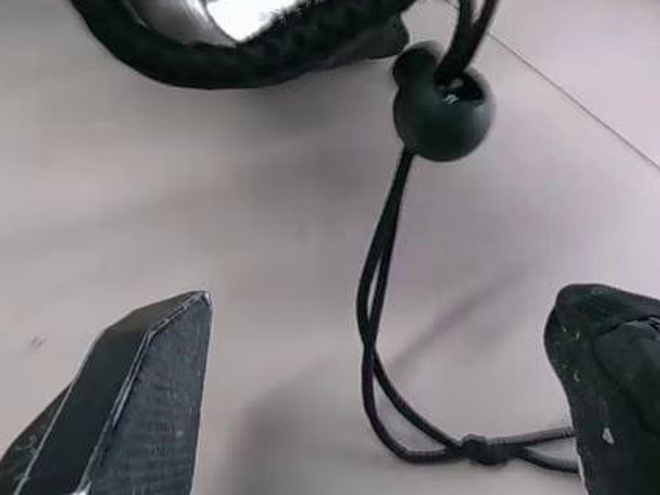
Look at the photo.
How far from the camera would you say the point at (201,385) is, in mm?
96 millimetres
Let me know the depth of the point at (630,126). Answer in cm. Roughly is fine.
22 centimetres
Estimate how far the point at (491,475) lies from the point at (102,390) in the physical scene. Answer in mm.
79 millimetres
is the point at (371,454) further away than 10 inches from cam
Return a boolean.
False
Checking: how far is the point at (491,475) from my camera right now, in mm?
116 millimetres
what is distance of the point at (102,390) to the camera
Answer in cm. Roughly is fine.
7 centimetres
